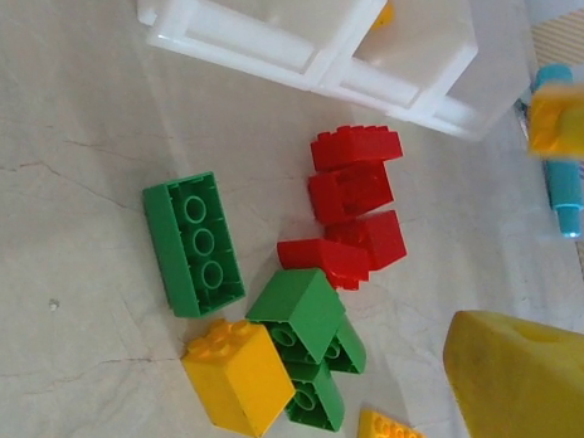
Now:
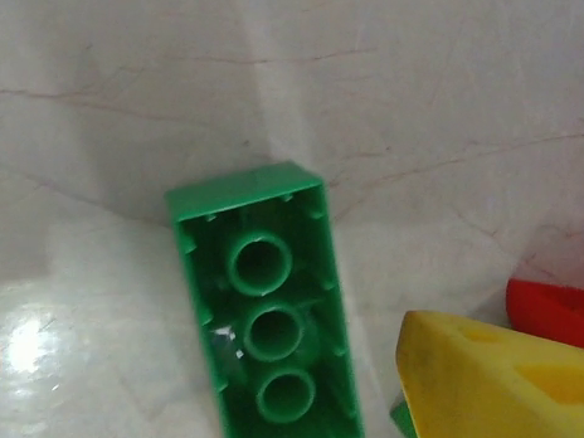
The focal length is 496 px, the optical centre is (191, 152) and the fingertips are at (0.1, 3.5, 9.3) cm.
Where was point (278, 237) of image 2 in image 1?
[199, 197]
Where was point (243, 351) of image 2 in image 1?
[193, 251]
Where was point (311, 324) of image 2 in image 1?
[216, 236]
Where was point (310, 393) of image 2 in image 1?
[221, 273]
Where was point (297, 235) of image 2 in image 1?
[204, 197]
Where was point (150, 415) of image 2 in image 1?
[138, 323]
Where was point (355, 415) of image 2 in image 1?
[240, 283]
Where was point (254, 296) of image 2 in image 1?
[194, 223]
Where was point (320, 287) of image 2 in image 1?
[217, 219]
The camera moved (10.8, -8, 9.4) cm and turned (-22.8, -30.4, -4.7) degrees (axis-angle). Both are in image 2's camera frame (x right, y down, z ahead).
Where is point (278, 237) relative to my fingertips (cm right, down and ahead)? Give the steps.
Same point in image 1: (199, 197)
Lens distortion: small
With the camera's turn undone = (199, 197) rotated by (22.8, 30.4, 4.7) degrees = (510, -7)
Parallax in y = -7 - 237 = -244 px
Pixels from centre = -7 - 152 = -159 px
Depth = (focal length * move down - pixels from centre * move ahead) / parallax = (496 * (-8) - (-159) * 9.4) / (-244) = (-3968 - (-1494.6)) / (-244) = -2473.4 / (-244) = 10.1 cm
Right of the camera = (x - centre x) * depth / focal length = (278 - 191) * 10.1 / 496 = 1.8 cm
Down from the camera = (y - centre y) * depth / focal length = (237 - 152) * 10.1 / 496 = 1.7 cm
Offset = (right, down, depth) - fingertips = (1.8, 1.7, 10.1) - (0.1, 3.5, 9.3) = (1.7, -1.8, 0.8) cm
If I closed now, would that point be between the fingertips? no
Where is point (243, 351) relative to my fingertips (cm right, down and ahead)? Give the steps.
Same point in image 1: (193, 251)
Lens distortion: small
With the camera's turn undone = (193, 251) rotated by (22.8, 30.4, 4.7) degrees = (487, 58)
Parallax in y = 58 - 351 = -293 px
Pixels from centre = 58 - 152 = -94 px
Depth = (focal length * move down - pixels from centre * move ahead) / parallax = (496 * (-8) - (-94) * 9.4) / (-293) = (-3968 - (-883.6)) / (-293) = -3084.4 / (-293) = 10.5 cm
Right of the camera = (x - centre x) * depth / focal length = (243 - 191) * 10.5 / 496 = 1.1 cm
Down from the camera = (y - centre y) * depth / focal length = (351 - 152) * 10.5 / 496 = 4.2 cm
Offset = (right, down, depth) - fingertips = (1.1, 4.2, 10.5) - (0.1, 3.5, 9.3) = (1.0, 0.7, 1.2) cm
If I closed now, would that point be between the fingertips? maybe
